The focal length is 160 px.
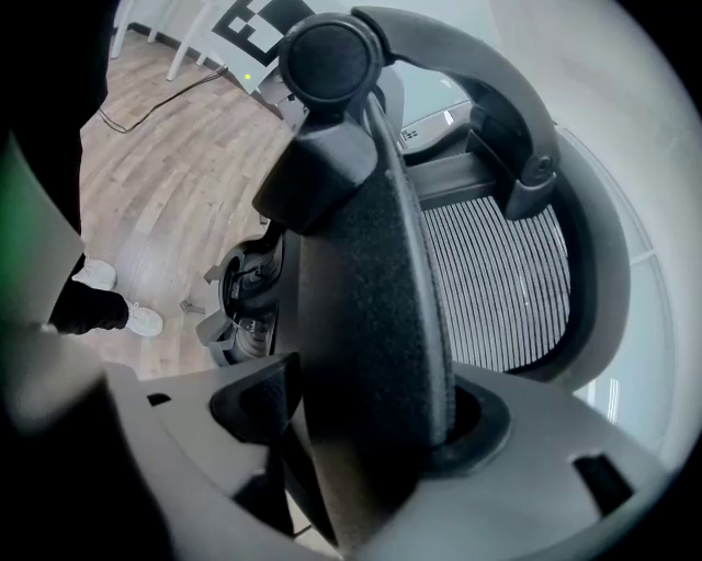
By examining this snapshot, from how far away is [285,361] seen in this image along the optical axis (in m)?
0.096

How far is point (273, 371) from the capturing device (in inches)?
3.28
